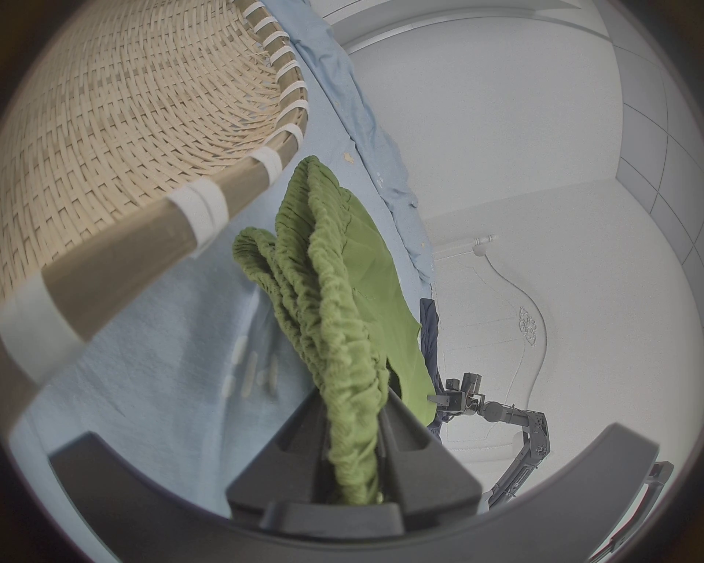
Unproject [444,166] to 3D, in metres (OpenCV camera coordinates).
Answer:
(0.761, -0.955, 1.329)

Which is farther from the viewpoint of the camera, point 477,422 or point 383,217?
point 477,422

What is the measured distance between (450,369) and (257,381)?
1105 millimetres

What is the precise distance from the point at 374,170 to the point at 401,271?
0.295 m

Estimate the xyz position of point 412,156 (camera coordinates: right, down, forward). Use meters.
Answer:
(0.481, -0.998, 1.306)

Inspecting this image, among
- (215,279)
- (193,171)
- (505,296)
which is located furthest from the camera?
(505,296)

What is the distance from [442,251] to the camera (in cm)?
137.9

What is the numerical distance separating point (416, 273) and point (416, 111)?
120.4 centimetres

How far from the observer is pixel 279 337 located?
4.88 inches

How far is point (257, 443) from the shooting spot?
0.086 meters

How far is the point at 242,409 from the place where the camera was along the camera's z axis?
0.280ft

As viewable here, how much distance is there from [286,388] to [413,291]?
0.585m

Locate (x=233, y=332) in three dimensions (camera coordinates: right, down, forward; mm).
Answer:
(-67, 28, 94)

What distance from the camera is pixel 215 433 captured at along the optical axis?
67 millimetres

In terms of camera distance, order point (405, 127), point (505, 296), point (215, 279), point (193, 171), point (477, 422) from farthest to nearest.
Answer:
point (405, 127)
point (505, 296)
point (477, 422)
point (215, 279)
point (193, 171)

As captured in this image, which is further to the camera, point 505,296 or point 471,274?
point 471,274

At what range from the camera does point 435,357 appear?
0.610 meters

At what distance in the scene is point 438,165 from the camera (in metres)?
1.332

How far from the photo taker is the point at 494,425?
2.135 ft

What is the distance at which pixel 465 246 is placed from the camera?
1296 millimetres

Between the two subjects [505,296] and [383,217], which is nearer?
[383,217]

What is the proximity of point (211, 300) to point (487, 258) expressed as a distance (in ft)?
4.898

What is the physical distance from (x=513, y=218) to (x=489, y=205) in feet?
0.979
